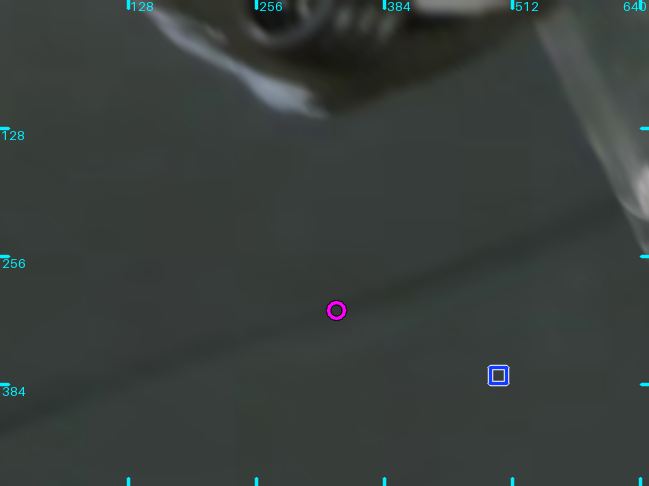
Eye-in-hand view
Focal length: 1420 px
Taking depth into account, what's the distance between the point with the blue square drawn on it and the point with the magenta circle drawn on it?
72 mm

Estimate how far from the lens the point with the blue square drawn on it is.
496 mm

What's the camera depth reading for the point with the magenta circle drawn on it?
535 mm

